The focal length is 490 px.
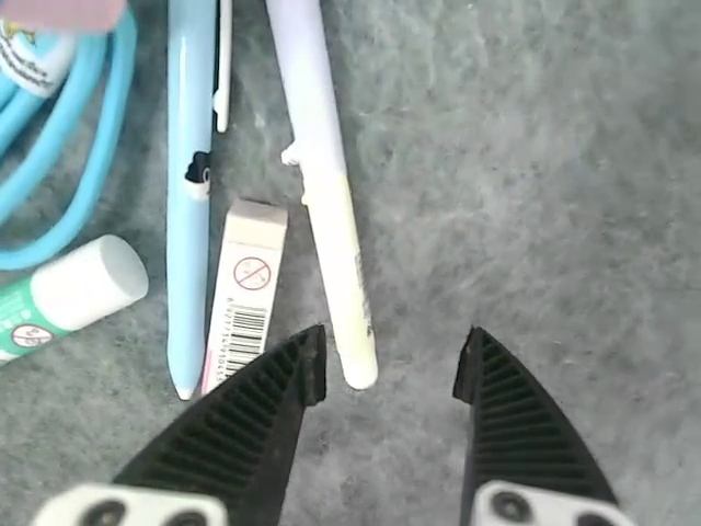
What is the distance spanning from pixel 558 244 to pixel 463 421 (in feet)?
0.234

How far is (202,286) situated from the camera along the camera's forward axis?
5.80 inches

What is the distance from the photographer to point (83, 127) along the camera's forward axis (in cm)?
13.4

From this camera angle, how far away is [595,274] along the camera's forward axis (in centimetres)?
16.5

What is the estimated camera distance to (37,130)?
0.133 meters

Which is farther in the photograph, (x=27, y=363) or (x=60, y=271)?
(x=27, y=363)

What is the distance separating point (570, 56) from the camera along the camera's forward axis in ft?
0.460

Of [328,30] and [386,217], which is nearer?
[328,30]

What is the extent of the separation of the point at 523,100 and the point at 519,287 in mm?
59

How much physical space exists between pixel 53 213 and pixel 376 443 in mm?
128

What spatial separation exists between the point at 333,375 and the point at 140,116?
0.099m

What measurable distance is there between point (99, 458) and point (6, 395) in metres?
0.037

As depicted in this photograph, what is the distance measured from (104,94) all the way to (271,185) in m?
0.047

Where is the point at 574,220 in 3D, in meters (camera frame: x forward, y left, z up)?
(0.158, -0.068, 0.014)

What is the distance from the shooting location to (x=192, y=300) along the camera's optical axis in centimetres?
14.6

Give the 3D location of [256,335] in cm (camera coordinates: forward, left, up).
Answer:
(14.5, 3.1, -2.1)

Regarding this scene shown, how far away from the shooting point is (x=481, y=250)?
0.157 m

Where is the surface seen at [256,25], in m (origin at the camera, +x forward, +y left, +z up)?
(0.128, 0.027, 0.061)

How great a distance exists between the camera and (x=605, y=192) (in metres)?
0.155

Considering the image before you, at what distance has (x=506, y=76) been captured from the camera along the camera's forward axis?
140 mm
